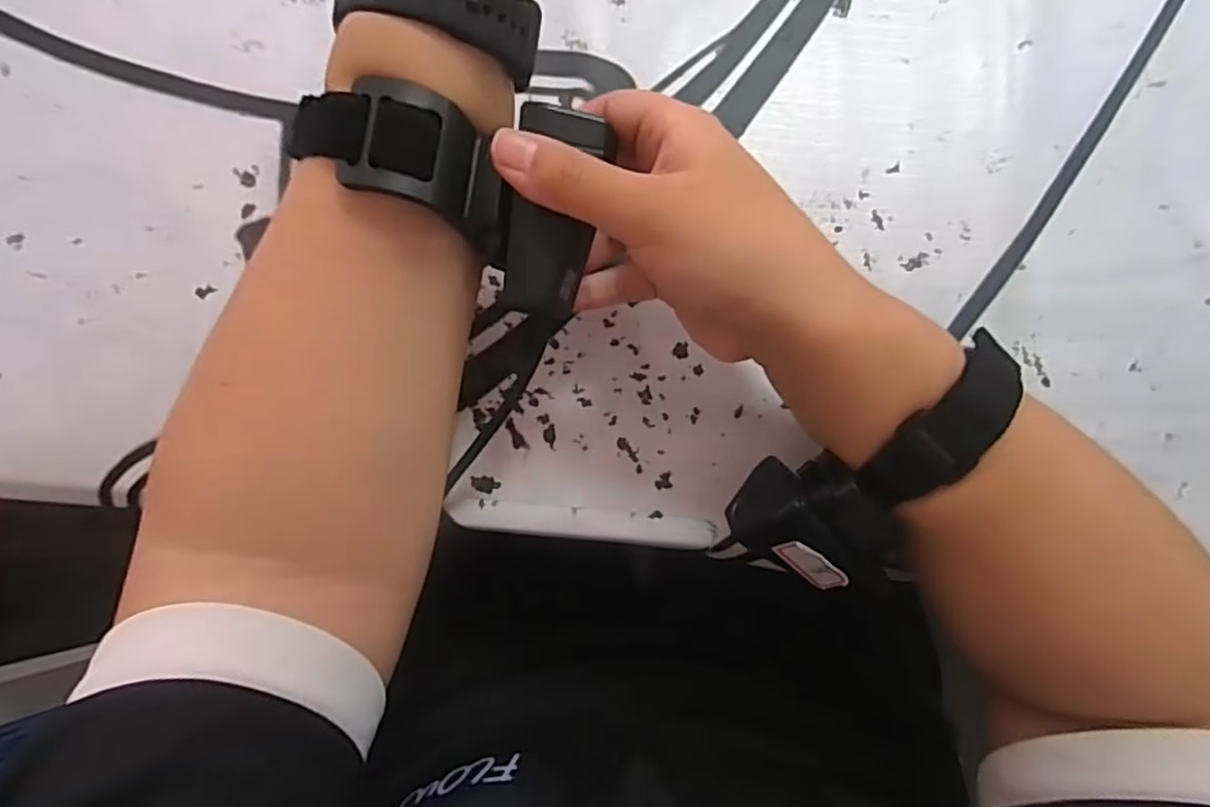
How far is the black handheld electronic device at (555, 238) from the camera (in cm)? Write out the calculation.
Edges: (570, 109), (547, 316)
Actual size: about 7.4 cm
Size in pixels = sqrt((570 - 547)^2 + (316 - 109)^2) = 208 px
Focal length: about 650 px
Depth = focal length * actual size / size in pixels = 650 * 7.4 / 208 = 23.1 cm
